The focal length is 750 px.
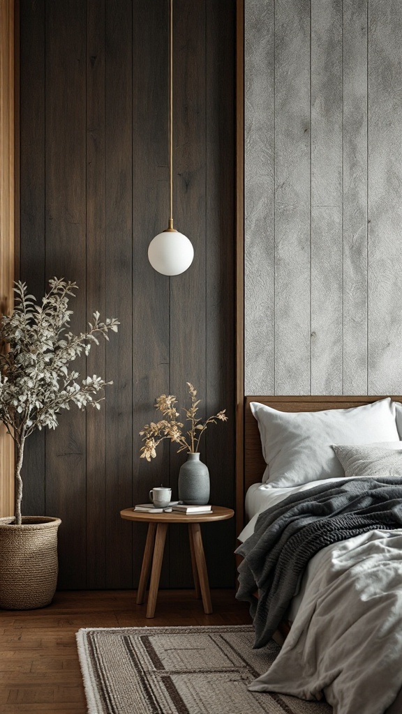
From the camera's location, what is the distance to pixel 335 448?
357 cm

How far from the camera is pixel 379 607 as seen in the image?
195cm

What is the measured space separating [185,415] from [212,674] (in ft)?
5.21

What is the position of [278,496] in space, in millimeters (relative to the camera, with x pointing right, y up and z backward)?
(341, -613, -3275)

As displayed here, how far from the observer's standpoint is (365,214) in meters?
4.03

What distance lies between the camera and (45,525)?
3.47 m

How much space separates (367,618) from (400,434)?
199cm

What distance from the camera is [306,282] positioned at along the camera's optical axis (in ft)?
13.0

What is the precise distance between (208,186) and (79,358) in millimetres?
1137

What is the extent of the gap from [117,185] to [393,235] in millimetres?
1502

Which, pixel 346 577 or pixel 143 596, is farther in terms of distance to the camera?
pixel 143 596

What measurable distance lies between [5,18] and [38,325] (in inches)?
60.1

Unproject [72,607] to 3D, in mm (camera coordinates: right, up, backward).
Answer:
(-604, -1177, -3506)

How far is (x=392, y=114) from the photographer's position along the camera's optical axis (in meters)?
4.05

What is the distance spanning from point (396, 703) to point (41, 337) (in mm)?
2305

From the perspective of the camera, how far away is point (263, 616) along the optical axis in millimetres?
2746

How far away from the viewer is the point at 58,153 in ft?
12.8

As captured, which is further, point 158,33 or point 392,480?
point 158,33

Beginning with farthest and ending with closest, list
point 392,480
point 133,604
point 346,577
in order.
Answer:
point 133,604
point 392,480
point 346,577

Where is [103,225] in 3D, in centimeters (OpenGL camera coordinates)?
(-51, 69, -390)

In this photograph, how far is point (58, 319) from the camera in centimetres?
360

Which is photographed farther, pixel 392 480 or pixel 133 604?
pixel 133 604

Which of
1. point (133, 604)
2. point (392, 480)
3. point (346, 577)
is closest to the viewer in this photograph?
point (346, 577)
